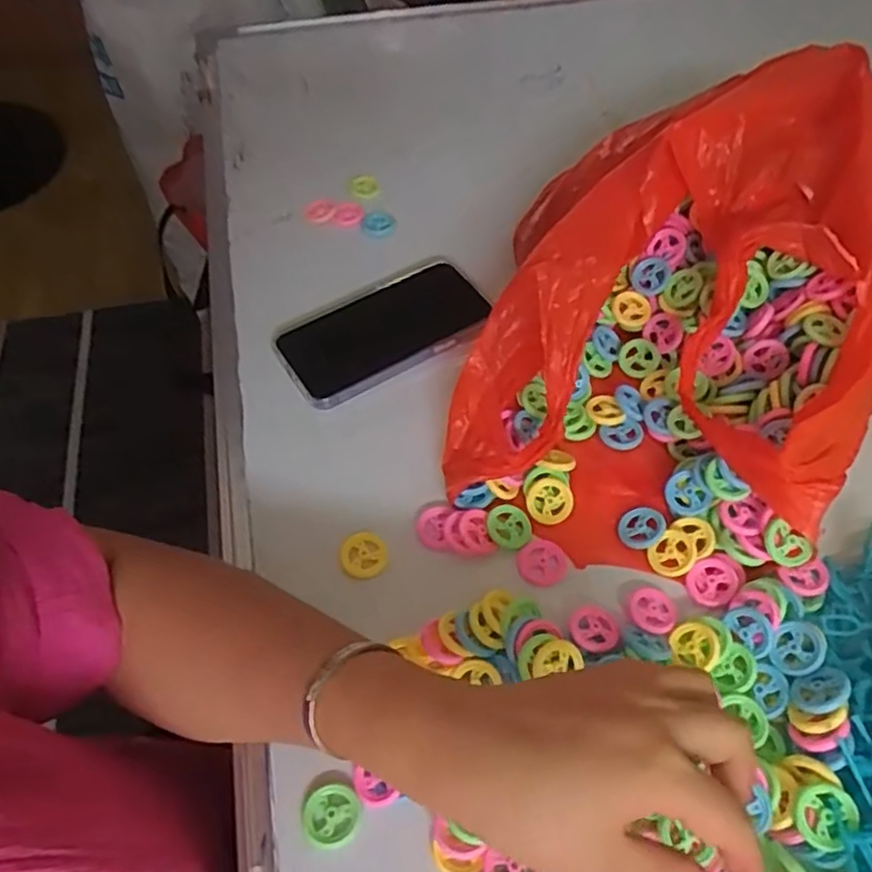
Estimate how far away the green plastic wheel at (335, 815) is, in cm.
34.3
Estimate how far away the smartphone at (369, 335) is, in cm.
52.1
